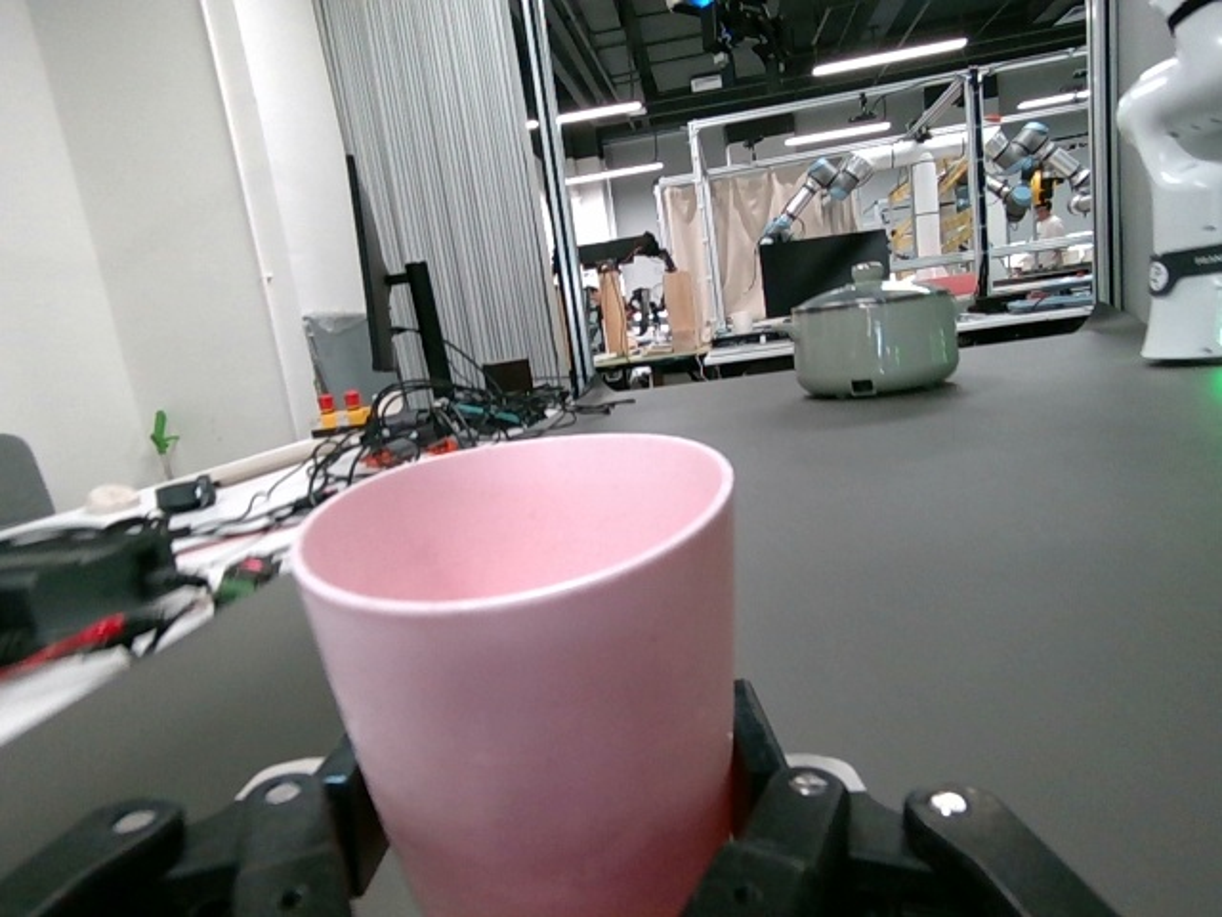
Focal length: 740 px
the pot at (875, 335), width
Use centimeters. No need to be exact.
~23 centimeters.

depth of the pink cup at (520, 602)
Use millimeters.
~82 millimeters.

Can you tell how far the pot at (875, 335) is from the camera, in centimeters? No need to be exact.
~105 centimeters.

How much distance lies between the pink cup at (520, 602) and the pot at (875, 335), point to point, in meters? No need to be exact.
~1.06 meters.

